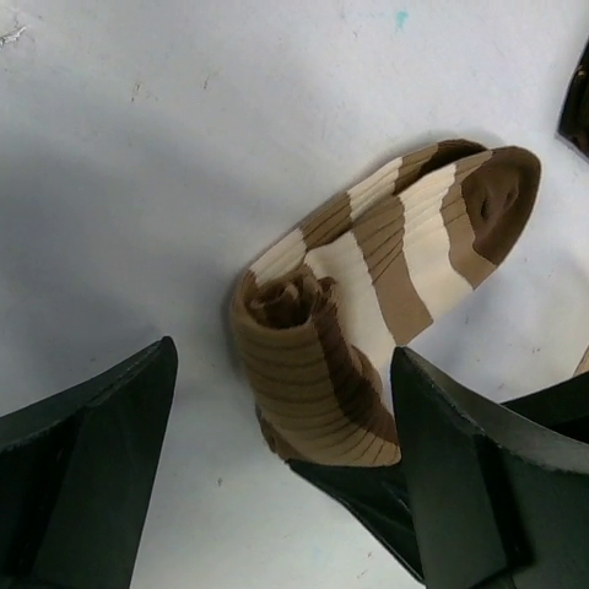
### Estimate how far the striped sock at pixel (404, 259) sits to the left or right of the gripper tips. [centimetres] A rough figure will do. Format: JSON Positive means right.
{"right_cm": 5}

